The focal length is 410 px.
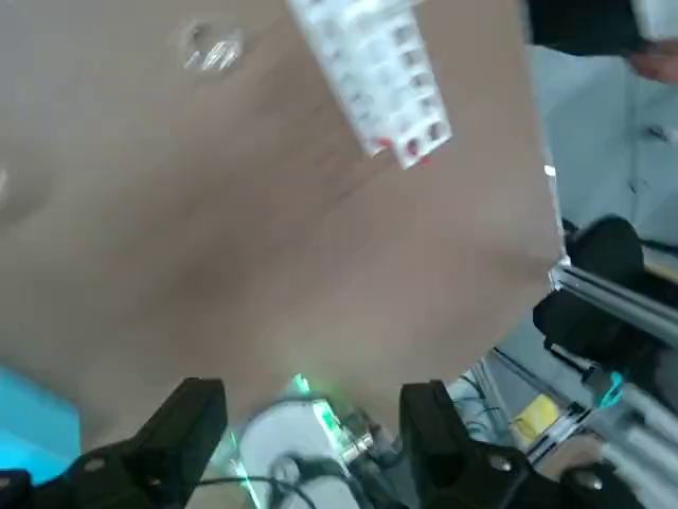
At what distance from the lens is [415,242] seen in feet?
2.19

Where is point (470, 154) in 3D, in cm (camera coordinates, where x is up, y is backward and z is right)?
(16.6, -65.0, 20.4)

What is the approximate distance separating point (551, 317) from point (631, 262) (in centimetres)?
39.9

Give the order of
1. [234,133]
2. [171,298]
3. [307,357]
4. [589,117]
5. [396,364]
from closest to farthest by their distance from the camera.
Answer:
1. [234,133]
2. [171,298]
3. [307,357]
4. [396,364]
5. [589,117]

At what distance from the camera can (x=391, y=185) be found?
607mm

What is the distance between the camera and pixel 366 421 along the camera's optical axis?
0.73m

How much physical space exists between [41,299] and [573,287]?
91.3 centimetres

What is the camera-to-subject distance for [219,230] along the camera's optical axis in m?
0.52

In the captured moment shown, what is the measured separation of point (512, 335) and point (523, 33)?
1911 millimetres

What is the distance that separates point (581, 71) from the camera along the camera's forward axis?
1.72 meters

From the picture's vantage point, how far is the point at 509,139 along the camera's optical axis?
0.67 m

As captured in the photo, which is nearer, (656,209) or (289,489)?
(289,489)

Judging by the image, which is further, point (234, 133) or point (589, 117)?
point (589, 117)

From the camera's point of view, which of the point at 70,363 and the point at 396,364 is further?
the point at 396,364

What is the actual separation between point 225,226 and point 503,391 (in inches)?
88.92

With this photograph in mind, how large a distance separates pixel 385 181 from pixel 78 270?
40.8 centimetres

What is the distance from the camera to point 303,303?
2.024 ft

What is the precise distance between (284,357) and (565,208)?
1.84 m

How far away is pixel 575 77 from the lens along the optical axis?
171.7 centimetres

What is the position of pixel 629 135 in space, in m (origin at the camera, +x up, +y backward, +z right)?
(0.610, -2.004, 1.419)

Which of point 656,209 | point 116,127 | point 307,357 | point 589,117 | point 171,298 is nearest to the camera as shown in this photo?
point 116,127

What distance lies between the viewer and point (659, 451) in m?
2.89

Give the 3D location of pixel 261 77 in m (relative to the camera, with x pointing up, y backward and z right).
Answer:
(0.210, -0.474, -0.094)
